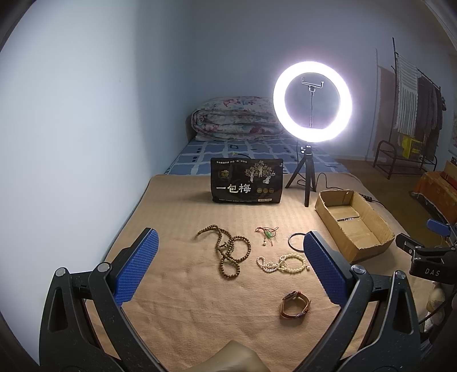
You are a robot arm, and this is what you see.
1. In a depth map from this camera where larger values mean farther, would the brown leather watch have a larger value than the green pendant?
no
2. Suppose scene points in front of the lens get negative z values. Which object's z is the maximum of the two, the brown leather watch or the green pendant?
the brown leather watch
